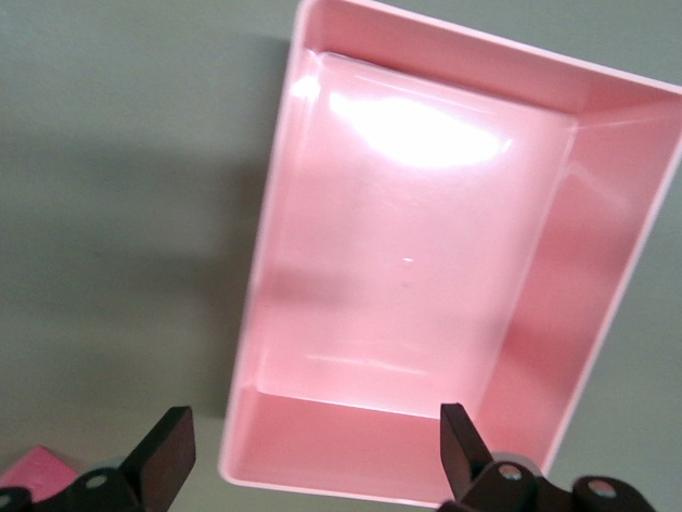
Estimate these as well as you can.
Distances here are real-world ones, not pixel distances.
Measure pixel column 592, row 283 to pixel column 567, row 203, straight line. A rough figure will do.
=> Pixel column 567, row 203 lies at a distance from pixel column 592, row 283 of about 74 millimetres.
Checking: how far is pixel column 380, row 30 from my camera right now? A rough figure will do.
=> The picture puts pixel column 380, row 30 at a depth of 252 millimetres.
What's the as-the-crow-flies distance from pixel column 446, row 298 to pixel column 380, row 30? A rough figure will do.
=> Between pixel column 446, row 298 and pixel column 380, row 30, the distance is 225 millimetres.
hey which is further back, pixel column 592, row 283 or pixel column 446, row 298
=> In this photo, of pixel column 592, row 283 and pixel column 446, row 298, the more distant one is pixel column 446, row 298.
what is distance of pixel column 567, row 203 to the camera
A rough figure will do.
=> Pixel column 567, row 203 appears at a camera distance of 338 millimetres.
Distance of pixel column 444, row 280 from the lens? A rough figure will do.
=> Pixel column 444, row 280 appears at a camera distance of 371 millimetres.
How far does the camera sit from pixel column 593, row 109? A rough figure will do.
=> The range from the camera to pixel column 593, row 109 is 306 millimetres.
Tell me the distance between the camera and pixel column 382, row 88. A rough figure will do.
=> The depth of pixel column 382, row 88 is 324 millimetres.
